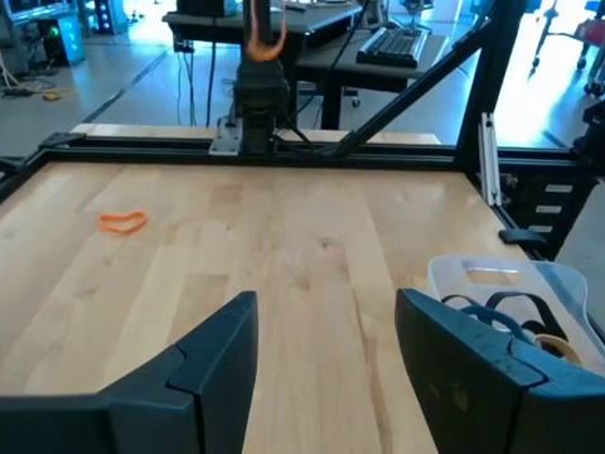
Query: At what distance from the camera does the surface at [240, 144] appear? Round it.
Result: Roughly 71cm.
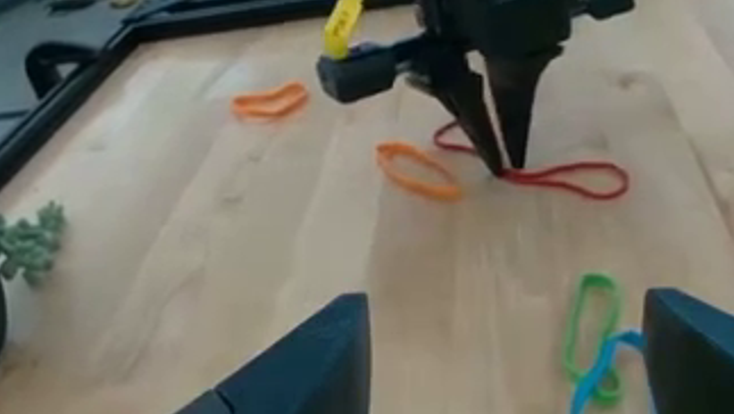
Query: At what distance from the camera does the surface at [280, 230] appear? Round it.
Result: Roughly 44cm.
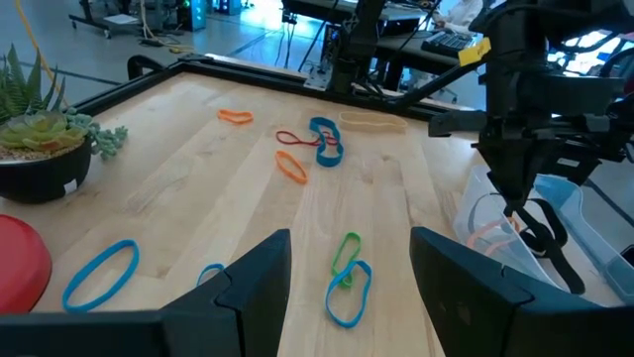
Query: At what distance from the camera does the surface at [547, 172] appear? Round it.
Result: Roughly 73cm.
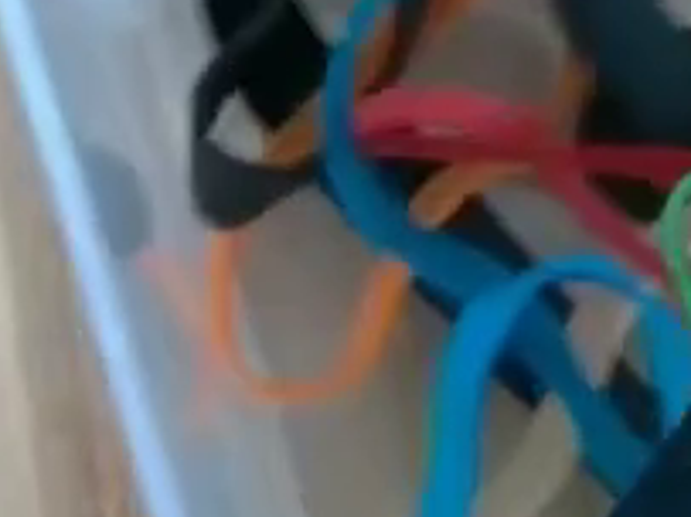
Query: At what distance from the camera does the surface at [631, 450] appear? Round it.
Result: Roughly 13cm.
